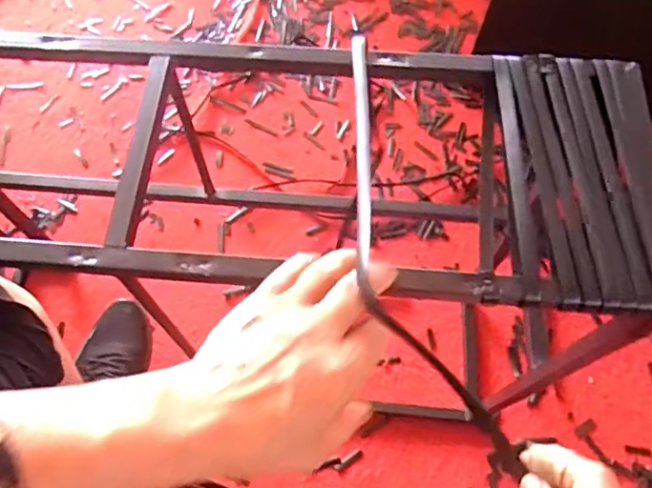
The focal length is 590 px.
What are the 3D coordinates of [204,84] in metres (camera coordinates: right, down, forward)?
(-0.219, -0.289, 1.042)

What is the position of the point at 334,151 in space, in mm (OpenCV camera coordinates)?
(14, -158, 994)

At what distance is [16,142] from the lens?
3.192 feet

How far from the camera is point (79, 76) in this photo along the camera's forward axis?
1040mm

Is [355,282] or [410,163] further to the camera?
[410,163]

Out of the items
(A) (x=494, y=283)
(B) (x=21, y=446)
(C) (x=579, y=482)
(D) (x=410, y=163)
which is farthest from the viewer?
(D) (x=410, y=163)

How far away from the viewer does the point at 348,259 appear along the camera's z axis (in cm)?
32.3

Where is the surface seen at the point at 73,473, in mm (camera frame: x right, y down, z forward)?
(-105, 95, 241)

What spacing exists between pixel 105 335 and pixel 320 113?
51.8 centimetres

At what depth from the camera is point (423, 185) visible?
0.966 meters

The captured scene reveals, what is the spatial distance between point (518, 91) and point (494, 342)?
0.519 meters

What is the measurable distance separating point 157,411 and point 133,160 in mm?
187

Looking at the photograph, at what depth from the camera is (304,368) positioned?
273 millimetres

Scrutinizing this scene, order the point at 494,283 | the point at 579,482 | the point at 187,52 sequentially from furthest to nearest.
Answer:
1. the point at 187,52
2. the point at 494,283
3. the point at 579,482

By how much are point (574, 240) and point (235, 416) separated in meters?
0.231

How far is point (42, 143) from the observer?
3.246ft

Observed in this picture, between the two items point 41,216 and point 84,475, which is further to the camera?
point 41,216

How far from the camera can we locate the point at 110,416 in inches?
10.13

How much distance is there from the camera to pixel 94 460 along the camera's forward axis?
244 mm

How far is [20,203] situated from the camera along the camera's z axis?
0.923 m

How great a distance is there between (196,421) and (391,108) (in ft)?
2.790

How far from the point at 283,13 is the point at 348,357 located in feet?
3.216

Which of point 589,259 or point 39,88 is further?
point 39,88
